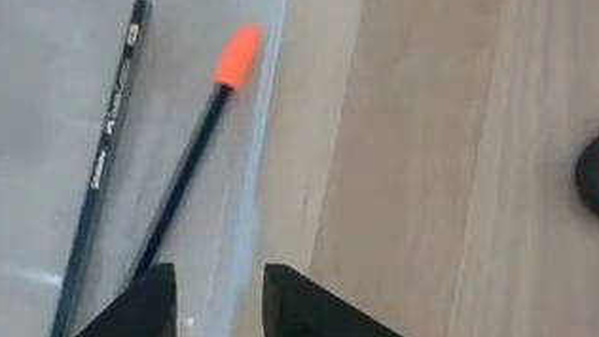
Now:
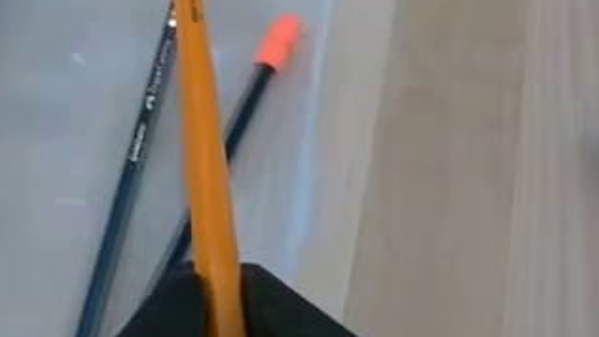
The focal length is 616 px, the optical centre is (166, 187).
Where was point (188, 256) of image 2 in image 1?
[146, 275]
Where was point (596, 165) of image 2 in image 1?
[554, 179]
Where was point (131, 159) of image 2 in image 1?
[93, 186]
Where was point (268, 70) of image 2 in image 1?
[226, 90]
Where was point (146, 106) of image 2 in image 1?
[107, 132]
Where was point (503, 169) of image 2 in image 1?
[460, 185]
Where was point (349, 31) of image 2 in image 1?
[314, 37]
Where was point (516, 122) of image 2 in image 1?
[478, 134]
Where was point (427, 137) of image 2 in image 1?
[387, 151]
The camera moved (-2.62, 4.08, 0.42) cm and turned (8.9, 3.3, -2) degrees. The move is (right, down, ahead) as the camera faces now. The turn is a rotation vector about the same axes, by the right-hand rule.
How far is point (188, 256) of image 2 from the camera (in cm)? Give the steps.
Match in image 1: (146, 275)
Lens distortion: small
Without the rotation = (146, 275) rotated by (-8.9, -3.3, 2) degrees = (104, 375)
Shift in y = 375 - 256 = 119 px
Pixels from centre = 375 - 187 = 188 px
Depth = (focal length × move down - pixels from centre × move ahead) / shift = (616 × 4.08 - 188 × 0.42) / 119 = (2513.28 - 78.96) / 119 = 2434.32 / 119 = 20.5 cm
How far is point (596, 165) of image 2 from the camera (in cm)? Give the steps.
Match in image 1: (554, 179)
Lens distortion: small
Without the rotation = (554, 179) rotated by (-8.9, -3.3, 2) degrees = (509, 287)
Shift in y = 287 - 165 = 122 px
Pixels from centre = 287 - 187 = 100 px
Depth = (focal length × move down - pixels from centre × move ahead) / shift = (616 × 4.08 - 100 × 0.42) / 122 = (2513.28 - 42) / 122 = 2471.28 / 122 = 20.3 cm
